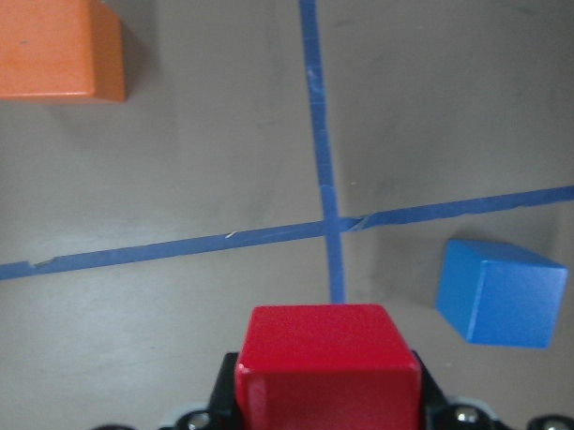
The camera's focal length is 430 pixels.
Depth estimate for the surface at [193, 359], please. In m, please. Around 0.289 m
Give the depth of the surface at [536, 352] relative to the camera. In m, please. Around 0.300 m
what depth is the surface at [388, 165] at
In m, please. Around 0.271 m
